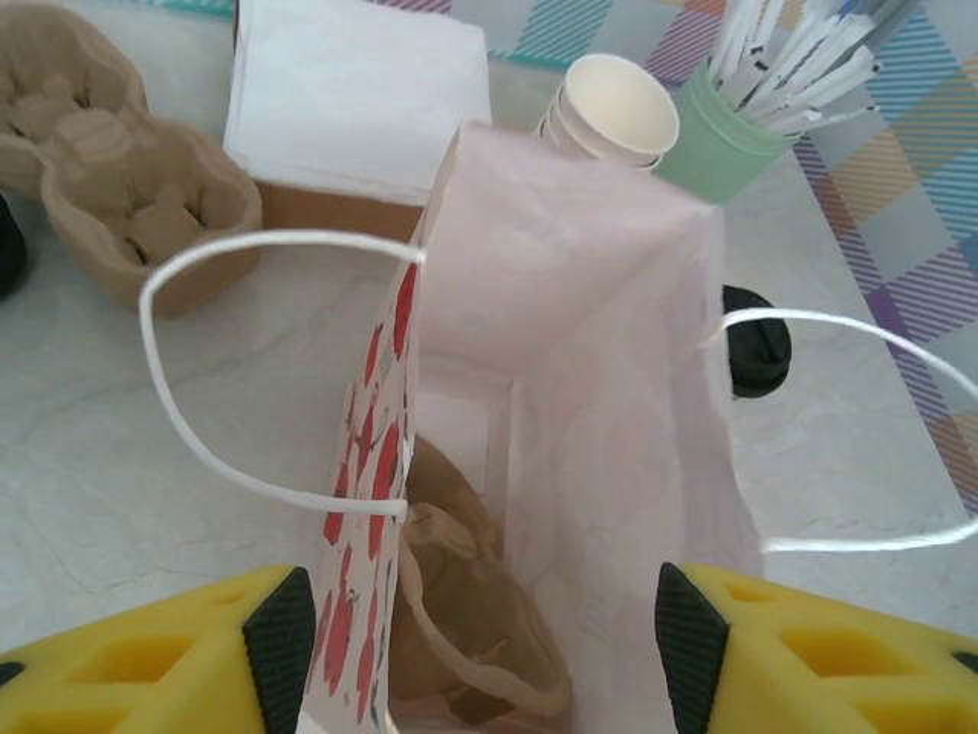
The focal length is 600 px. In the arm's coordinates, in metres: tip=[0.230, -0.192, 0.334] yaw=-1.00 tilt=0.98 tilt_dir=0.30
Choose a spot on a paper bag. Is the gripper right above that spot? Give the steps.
Paper bag: pixel (569, 289)
Where the gripper would land: (358, 634)
Error right in the image: about 0.103 m
Error up in the image: about 0.168 m
Image right, in the arm's axes = (cos(yaw), sin(yaw)) = (cos(-1.00), sin(-1.00)) = (0.540, -0.841)
Image up, in the arm's axes = (-sin(yaw), cos(yaw)) = (0.841, 0.540)
Move = error right * image right + error up * image up = 0.103 * (0.540, -0.841) + 0.168 * (0.841, 0.540) = (0.197, 0.004) m
Goal = tip + move = (0.230, -0.192) + (0.197, 0.004) = (0.427, -0.188) m
Distance to move = sqrt(0.197^2 + 0.004^2) = 0.197 m
Lined up (within 0.02 m)? 0.197 >= 0.02, so no
